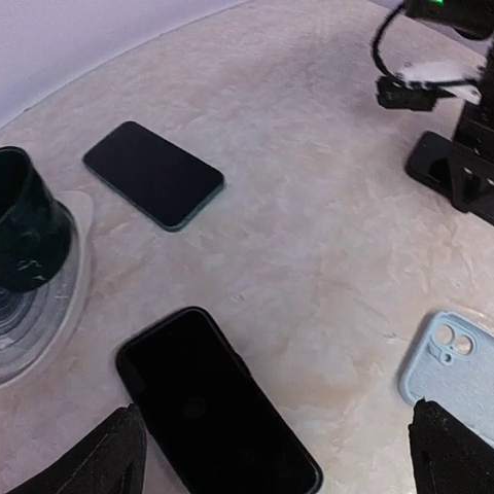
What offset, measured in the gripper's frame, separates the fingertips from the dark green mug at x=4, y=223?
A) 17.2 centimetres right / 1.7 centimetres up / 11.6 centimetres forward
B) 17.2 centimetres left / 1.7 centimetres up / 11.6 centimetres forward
B
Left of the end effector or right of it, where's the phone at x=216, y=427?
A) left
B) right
A
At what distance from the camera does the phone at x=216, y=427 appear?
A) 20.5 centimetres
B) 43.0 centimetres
A
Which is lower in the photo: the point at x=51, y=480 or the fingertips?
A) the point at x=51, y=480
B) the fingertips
A
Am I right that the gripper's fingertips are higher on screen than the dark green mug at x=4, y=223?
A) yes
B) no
B
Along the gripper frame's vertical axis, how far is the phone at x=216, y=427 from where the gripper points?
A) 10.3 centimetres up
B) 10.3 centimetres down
B
